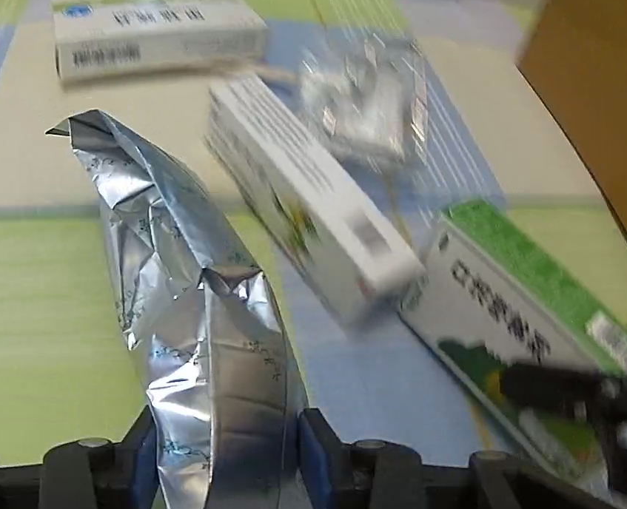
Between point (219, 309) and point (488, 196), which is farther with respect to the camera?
point (488, 196)

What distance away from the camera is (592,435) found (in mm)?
170

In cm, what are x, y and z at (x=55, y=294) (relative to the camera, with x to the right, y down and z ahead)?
(-10.4, 1.5, 20.6)

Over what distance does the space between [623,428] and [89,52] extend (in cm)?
29.6

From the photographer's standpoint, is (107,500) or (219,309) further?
(219,309)

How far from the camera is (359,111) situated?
0.915ft

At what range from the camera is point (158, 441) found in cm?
11.3

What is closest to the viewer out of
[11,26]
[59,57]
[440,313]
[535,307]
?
[535,307]

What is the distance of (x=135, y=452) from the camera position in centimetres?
9.9

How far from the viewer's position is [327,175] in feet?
0.748

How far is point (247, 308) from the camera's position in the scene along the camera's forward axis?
0.129m

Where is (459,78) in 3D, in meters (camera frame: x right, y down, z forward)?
(0.109, -0.129, 0.381)

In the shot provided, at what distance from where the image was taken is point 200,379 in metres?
0.115

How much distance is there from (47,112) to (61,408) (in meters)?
0.167

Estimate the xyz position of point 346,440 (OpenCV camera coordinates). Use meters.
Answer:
(0.014, 0.070, 0.201)

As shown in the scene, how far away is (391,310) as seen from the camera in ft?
0.791

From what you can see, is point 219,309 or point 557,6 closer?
point 219,309

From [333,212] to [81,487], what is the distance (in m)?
0.157

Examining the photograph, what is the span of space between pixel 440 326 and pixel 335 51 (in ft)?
0.711

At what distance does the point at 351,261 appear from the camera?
0.685 feet

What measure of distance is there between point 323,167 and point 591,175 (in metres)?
0.232

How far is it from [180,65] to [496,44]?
284 mm

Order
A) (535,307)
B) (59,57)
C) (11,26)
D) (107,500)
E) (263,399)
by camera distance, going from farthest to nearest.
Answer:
(11,26) → (59,57) → (535,307) → (263,399) → (107,500)
